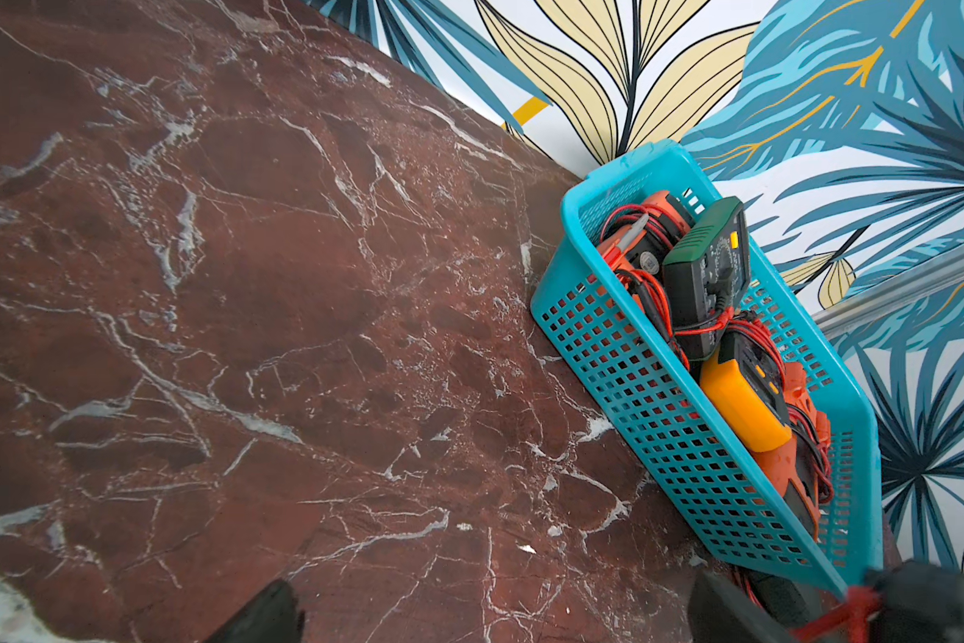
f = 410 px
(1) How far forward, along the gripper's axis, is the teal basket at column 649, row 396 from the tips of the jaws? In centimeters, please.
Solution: Around 20.4 centimeters.
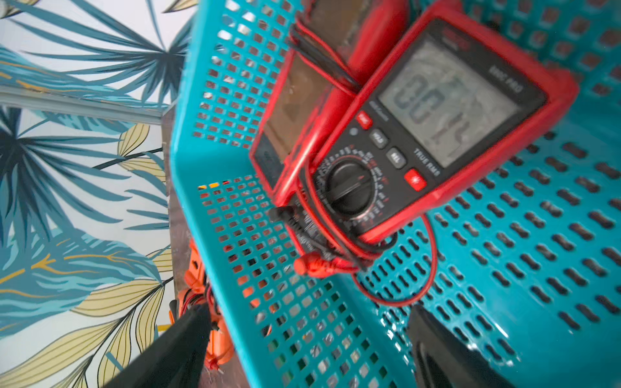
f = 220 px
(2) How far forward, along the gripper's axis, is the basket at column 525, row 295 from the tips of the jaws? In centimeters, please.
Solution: Around 3.1 centimeters.
